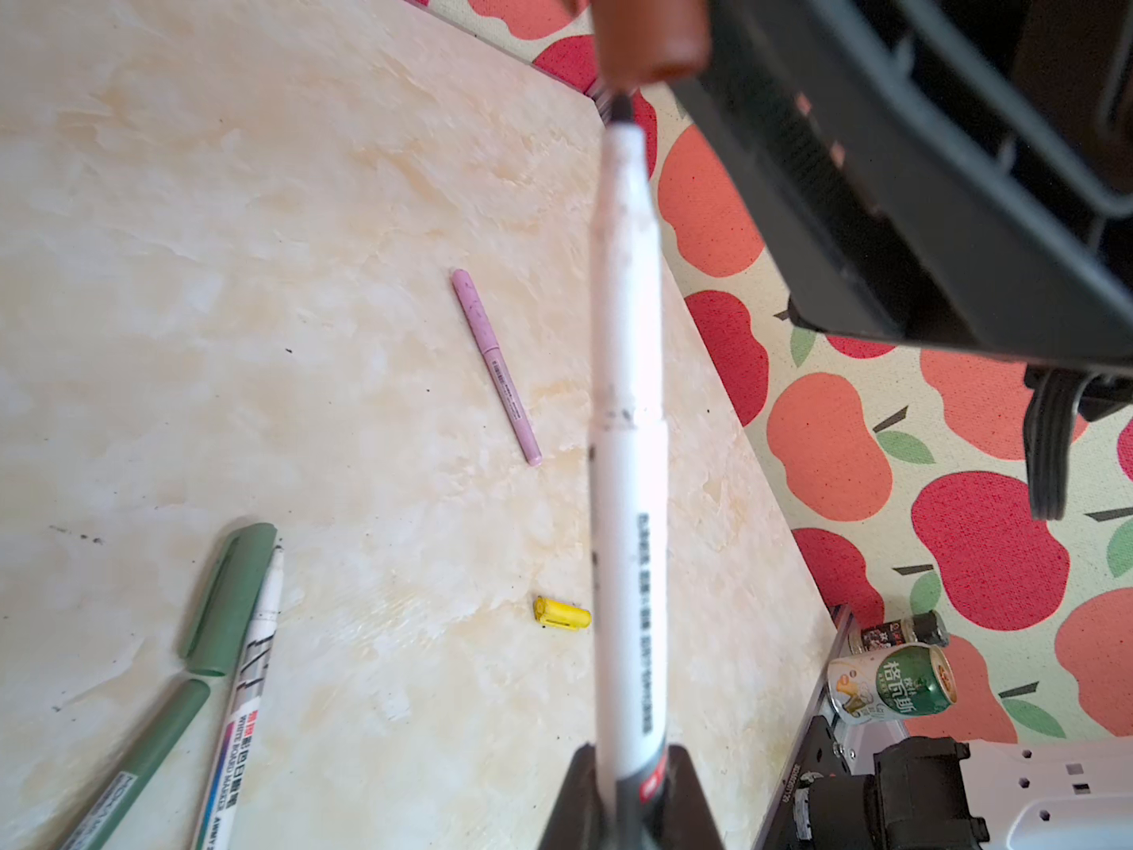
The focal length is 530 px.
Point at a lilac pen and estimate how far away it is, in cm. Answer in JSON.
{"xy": [495, 367], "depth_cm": 37.2}
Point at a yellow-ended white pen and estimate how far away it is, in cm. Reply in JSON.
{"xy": [232, 743], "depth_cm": 19.8}
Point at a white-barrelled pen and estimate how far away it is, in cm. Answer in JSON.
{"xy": [628, 494], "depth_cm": 6.8}
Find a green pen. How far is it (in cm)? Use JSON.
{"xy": [101, 824], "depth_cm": 16.7}
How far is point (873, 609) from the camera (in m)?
0.705
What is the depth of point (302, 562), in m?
0.244
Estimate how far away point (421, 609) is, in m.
0.278
